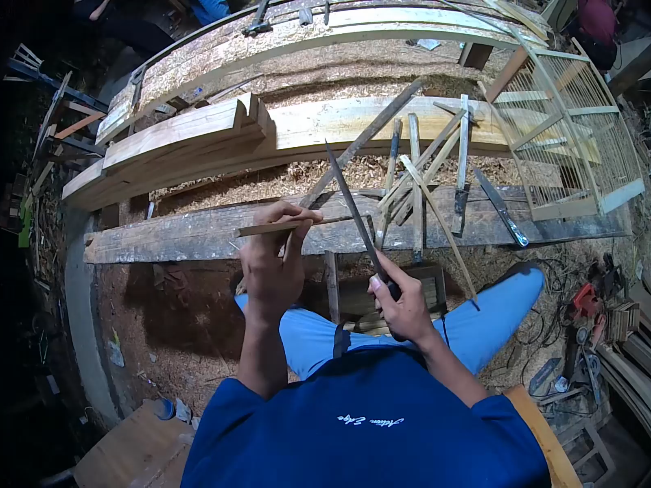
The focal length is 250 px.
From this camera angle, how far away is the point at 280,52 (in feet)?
1.977

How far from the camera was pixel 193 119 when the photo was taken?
0.433m

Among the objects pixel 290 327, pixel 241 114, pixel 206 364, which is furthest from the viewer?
pixel 206 364

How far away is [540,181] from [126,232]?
1.651 meters

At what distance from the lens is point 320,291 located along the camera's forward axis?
72.7 centimetres

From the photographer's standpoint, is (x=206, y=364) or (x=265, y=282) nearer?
(x=265, y=282)

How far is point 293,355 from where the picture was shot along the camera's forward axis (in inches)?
21.90

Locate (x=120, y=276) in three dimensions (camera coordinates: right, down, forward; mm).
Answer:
(-1563, 232, 1409)

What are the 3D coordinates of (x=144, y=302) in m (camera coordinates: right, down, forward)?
(-1.199, 0.376, 1.292)

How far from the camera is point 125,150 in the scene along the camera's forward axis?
50.3 centimetres

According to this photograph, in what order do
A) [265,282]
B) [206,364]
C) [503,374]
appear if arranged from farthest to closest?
[206,364] → [503,374] → [265,282]

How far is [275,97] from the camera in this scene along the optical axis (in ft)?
2.617

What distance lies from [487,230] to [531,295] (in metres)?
0.222

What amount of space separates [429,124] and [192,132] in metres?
0.491

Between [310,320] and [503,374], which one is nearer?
[310,320]

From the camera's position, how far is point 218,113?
415 mm

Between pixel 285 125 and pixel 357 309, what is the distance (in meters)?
0.500

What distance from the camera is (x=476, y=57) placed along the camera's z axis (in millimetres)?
760

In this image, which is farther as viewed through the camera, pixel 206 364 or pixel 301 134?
pixel 206 364

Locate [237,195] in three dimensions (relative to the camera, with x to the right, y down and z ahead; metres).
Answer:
(-0.352, -0.193, 0.950)

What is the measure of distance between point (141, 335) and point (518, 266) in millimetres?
2068

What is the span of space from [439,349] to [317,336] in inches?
11.91

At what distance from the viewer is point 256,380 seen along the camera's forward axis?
313 millimetres
